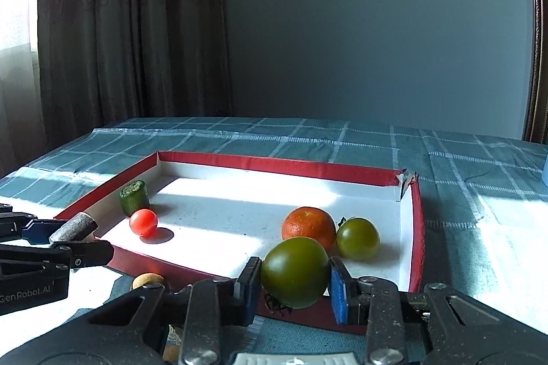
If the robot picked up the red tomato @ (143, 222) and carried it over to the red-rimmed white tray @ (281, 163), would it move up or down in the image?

up

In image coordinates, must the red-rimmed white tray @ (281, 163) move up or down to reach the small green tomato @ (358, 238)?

down

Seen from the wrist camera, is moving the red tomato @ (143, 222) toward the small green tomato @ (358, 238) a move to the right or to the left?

right

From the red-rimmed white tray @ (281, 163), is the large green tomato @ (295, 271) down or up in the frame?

down

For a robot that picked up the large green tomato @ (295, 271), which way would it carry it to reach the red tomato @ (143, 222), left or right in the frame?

left

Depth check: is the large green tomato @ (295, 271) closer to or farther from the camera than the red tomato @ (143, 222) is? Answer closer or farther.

closer

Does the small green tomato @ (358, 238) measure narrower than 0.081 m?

yes

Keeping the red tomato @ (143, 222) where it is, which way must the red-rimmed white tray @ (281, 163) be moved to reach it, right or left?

left

